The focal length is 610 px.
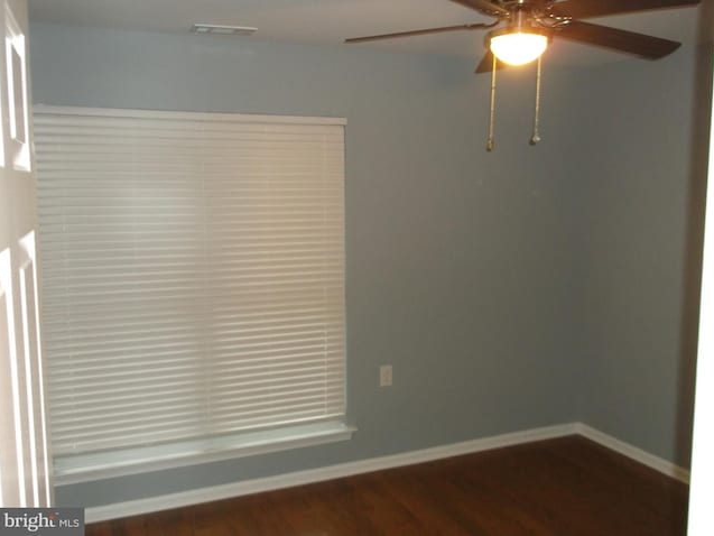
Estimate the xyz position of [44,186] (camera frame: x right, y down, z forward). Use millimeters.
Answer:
(-1390, -361, 2690)

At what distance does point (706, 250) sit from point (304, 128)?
277cm

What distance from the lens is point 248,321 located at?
315 cm

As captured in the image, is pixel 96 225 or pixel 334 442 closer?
pixel 96 225

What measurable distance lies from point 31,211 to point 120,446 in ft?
7.28

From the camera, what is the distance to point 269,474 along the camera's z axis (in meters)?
3.26

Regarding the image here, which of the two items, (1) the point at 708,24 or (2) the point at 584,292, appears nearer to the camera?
(1) the point at 708,24

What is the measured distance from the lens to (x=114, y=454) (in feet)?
9.76

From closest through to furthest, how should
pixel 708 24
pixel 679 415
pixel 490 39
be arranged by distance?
pixel 490 39 → pixel 708 24 → pixel 679 415

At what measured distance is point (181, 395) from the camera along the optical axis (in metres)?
3.05

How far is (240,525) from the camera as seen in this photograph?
115 inches

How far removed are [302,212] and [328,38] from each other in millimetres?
877

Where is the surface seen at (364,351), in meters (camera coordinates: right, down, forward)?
(0.04, 0.47, 3.41)

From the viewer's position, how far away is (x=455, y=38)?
3012mm

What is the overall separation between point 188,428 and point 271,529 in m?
0.65

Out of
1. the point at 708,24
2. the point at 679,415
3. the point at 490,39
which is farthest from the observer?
the point at 679,415

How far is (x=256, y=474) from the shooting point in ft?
10.6

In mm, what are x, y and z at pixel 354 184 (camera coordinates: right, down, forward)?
(-12, -454, 3295)

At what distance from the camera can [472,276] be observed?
12.0 feet

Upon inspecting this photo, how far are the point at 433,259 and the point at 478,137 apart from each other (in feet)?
2.53

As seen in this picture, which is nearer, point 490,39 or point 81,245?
point 490,39

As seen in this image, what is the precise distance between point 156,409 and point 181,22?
5.99ft

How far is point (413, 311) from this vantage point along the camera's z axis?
11.5 feet
